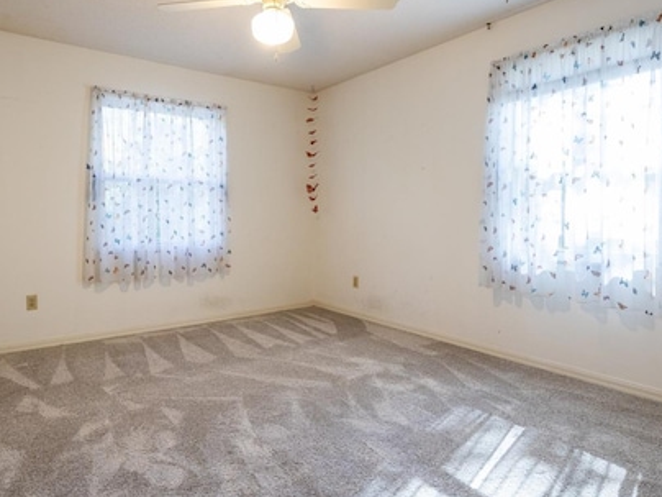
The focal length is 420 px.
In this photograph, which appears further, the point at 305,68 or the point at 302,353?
the point at 305,68

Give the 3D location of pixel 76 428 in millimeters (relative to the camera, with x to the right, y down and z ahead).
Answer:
(-1168, 821, 1823)

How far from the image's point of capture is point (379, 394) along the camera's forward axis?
8.09ft

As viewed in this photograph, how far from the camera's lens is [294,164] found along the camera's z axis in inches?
176

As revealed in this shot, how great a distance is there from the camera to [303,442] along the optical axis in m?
1.91

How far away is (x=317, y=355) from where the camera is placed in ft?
10.1

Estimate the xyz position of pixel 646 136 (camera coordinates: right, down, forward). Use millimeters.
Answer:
(1608, -597, 2489)

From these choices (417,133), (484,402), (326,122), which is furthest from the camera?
(326,122)

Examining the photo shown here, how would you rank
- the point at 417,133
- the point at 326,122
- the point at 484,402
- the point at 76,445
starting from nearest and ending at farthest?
the point at 76,445 → the point at 484,402 → the point at 417,133 → the point at 326,122

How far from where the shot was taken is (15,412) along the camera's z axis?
193 centimetres

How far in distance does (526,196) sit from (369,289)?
1.64m

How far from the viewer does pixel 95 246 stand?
308 centimetres

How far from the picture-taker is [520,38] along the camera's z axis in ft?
9.84

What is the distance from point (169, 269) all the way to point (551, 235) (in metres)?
2.80

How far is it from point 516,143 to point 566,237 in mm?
672

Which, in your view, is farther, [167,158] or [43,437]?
[167,158]

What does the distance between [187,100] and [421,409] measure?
297 cm

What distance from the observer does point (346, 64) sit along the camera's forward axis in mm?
3758

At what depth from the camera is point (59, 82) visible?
2.89 meters

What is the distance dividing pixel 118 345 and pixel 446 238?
265 centimetres

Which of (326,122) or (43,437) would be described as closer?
(43,437)

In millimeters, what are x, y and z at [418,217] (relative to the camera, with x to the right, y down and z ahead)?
(689, -273, 3686)

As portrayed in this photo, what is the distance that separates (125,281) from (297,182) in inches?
80.5
